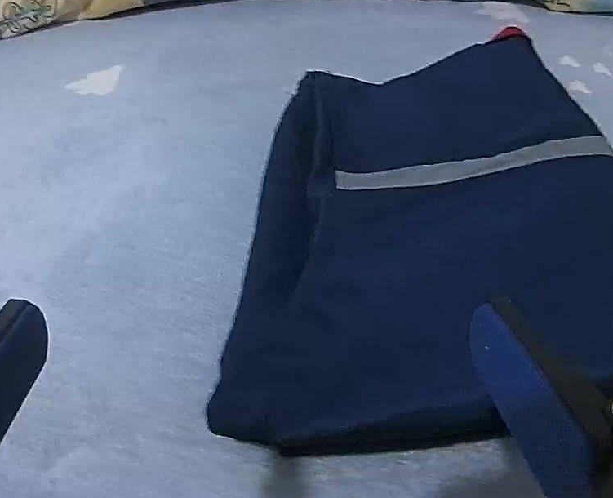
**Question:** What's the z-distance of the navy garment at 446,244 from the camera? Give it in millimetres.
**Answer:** 269 millimetres

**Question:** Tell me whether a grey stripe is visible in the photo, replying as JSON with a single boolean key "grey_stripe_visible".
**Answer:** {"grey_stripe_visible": true}

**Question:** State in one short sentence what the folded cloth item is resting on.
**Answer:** The folded cloth item is resting on a light blue fabric surface.

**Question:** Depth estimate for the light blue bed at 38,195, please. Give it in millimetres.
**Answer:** 377 millimetres

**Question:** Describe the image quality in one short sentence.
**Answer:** The image is somewhat soft and grainy, with little fine detail.

